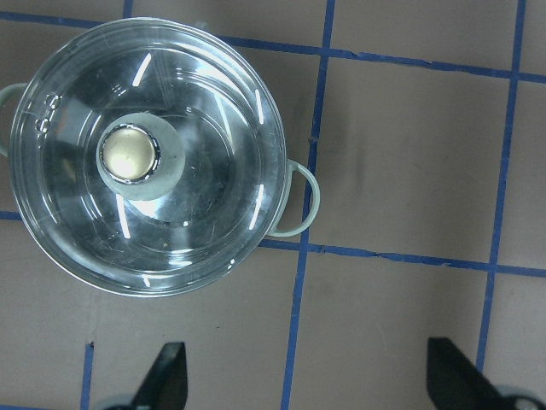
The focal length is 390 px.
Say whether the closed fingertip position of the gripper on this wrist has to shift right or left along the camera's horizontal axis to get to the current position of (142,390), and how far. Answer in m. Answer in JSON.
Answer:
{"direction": "left", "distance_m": 0.049}

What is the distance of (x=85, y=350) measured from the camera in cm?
48.3

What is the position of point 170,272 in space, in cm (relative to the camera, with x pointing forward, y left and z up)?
(36.1, 9.9, -6.4)

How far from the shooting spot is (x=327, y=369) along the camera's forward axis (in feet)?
1.602

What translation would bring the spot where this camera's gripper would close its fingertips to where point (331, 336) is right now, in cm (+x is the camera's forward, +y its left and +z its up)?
(32.8, -5.5, -10.6)

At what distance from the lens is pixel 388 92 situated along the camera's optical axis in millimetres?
480

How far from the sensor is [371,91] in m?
0.480

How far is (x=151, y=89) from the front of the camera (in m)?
0.410

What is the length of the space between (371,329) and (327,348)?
0.060 meters

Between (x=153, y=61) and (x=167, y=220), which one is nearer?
(x=153, y=61)

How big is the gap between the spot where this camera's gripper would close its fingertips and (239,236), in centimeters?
20.9

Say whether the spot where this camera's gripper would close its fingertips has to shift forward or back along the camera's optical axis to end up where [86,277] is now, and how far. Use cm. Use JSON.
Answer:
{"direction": "forward", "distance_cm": 18.7}

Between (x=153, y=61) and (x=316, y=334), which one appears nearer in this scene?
(x=153, y=61)

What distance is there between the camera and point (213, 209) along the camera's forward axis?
447 mm

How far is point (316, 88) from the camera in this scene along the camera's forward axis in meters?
0.478

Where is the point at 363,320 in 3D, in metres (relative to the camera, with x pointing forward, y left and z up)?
(0.488, -0.106, -0.147)

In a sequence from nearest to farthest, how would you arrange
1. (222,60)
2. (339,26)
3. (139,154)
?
(139,154)
(222,60)
(339,26)

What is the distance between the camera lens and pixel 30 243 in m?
0.479

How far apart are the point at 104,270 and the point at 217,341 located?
7.36 inches

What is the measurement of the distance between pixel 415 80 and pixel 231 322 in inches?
14.63

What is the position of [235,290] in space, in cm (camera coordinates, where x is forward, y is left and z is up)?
(48.4, 5.2, -10.9)

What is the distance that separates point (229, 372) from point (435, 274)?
0.282 m

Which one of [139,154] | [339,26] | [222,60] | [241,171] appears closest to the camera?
[139,154]

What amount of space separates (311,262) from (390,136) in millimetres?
182

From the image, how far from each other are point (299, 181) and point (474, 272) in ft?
0.804

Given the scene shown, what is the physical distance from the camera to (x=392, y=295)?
48.8 centimetres

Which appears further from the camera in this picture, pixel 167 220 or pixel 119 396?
pixel 119 396
